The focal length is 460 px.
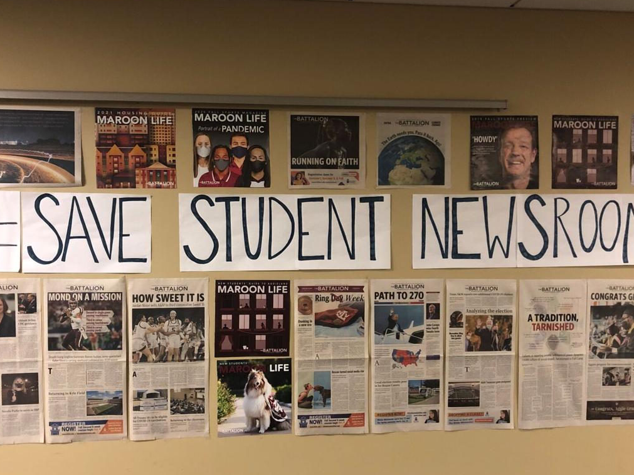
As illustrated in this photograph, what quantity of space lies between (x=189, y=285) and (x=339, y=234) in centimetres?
47

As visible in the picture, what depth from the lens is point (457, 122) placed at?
1418mm

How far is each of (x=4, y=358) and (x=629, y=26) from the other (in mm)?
2130

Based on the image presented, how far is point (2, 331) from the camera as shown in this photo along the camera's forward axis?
1331mm

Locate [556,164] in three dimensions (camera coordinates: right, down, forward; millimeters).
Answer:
(743, -226, 1434)

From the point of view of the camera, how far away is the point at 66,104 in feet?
4.35

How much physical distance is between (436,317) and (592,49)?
965mm

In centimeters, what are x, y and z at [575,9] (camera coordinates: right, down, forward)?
(80, -70, 143)

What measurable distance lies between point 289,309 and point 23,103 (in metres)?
0.96

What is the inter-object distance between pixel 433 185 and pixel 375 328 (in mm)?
471

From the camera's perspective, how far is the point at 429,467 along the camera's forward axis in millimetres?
1427

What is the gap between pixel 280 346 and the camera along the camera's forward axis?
1.39 metres

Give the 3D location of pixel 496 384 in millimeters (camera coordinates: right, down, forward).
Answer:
(559, 459, 1438)

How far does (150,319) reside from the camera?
1.36m

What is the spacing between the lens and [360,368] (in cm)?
141

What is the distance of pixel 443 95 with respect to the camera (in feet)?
4.62

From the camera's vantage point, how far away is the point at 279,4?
1.36 m

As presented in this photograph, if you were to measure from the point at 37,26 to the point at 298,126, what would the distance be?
2.56 ft
